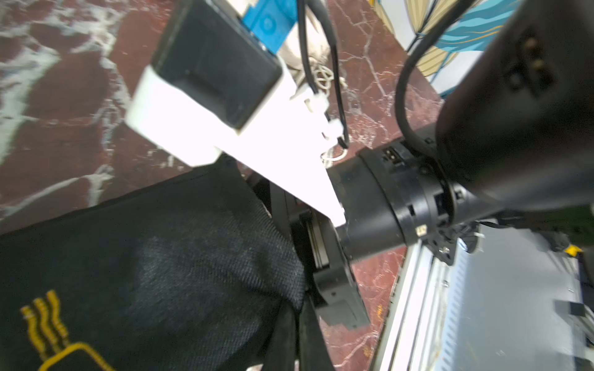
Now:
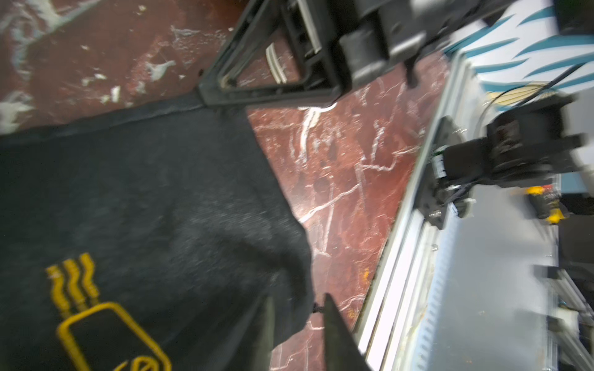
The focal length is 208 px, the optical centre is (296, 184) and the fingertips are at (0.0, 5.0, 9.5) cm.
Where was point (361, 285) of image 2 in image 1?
[375, 322]
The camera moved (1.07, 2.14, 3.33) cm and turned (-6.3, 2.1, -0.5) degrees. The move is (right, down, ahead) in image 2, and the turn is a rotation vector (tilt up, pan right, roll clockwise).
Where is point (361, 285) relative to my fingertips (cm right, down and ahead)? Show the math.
Same point in image 1: (375, 322)
Lens distortion: small
With the camera's turn undone = (375, 322) rotated by (6.3, -2.1, 0.5) degrees = (361, 290)
Shift in y = 290 - 285 = 5 px, too small to triangulate
Estimated depth: about 25.4 cm
Right of the camera: about 7.9 cm
Down from the camera: about 11.5 cm
From the fingertips = (right, down, depth) - fingertips = (7.9, 11.5, 25.4) - (0.0, 5.0, 9.5) = (7.9, 6.5, 15.9) cm
Between the fingers? no
